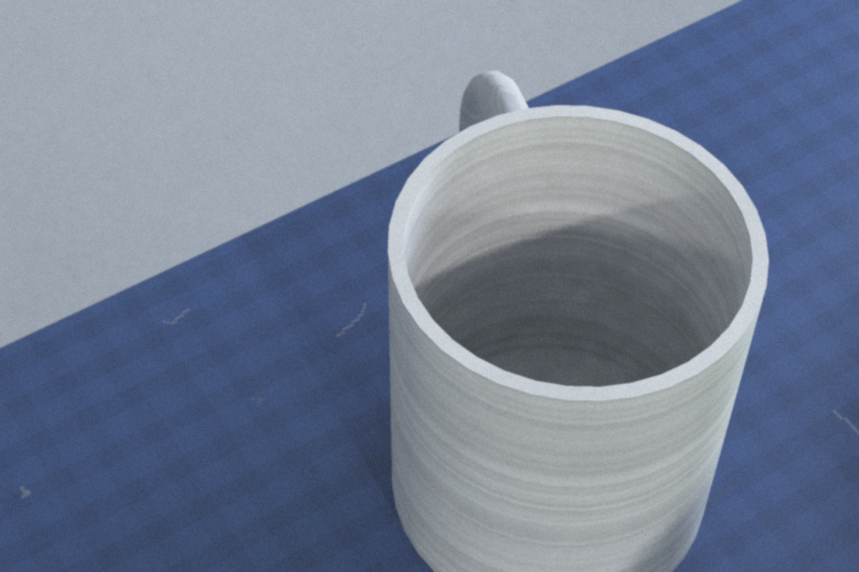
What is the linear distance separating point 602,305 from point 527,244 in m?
0.027

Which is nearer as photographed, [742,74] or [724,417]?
[724,417]

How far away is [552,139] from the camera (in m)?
0.345

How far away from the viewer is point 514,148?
1.129 ft

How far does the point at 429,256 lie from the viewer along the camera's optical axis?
0.351 m

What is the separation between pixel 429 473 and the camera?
34.2 centimetres

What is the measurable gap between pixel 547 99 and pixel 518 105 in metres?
0.108

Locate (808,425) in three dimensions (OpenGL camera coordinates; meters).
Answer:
(0.090, -0.033, -0.396)

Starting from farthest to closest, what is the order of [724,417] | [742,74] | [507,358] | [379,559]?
[742,74], [507,358], [379,559], [724,417]

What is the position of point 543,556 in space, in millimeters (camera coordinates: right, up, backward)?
(23, -56, -343)

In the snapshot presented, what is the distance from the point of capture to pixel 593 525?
0.333 meters

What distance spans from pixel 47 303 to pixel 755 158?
102.3cm

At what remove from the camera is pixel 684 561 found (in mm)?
374

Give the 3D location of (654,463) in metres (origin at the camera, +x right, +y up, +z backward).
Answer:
(0.043, -0.034, -0.320)

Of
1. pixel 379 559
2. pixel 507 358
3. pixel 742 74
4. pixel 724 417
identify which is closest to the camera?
pixel 724 417

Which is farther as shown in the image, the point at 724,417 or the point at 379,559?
the point at 379,559

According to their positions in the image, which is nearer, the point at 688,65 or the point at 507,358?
the point at 507,358

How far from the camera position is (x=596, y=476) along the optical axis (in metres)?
0.318

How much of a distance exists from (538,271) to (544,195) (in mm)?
27

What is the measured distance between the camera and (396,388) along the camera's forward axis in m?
0.340

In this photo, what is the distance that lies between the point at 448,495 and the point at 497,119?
77 millimetres

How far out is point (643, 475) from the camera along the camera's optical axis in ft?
1.056
